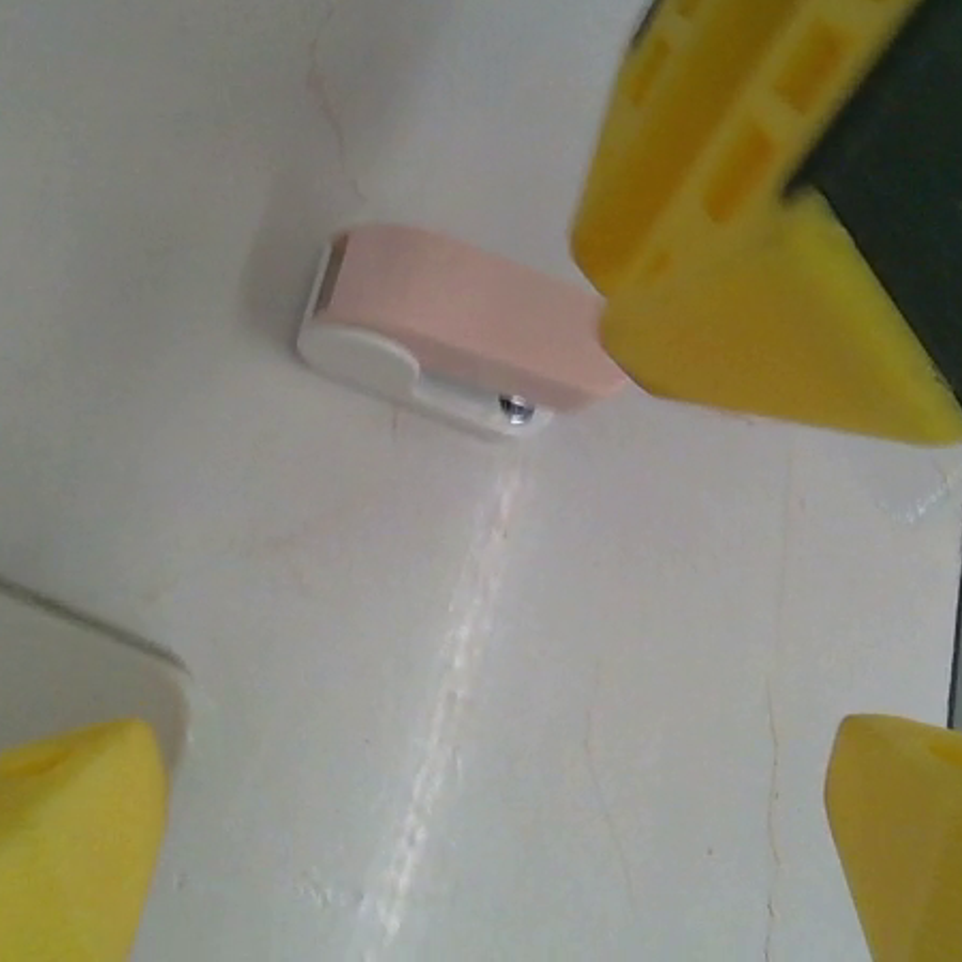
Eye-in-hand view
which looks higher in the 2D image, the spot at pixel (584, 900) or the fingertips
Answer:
the fingertips
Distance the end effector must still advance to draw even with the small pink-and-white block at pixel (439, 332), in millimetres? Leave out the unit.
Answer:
86
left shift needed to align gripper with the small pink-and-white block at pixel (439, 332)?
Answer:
yes
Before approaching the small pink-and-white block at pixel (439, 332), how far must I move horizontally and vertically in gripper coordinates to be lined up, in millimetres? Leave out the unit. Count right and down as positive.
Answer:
(-10, -22)
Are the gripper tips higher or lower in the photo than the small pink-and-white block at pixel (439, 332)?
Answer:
lower
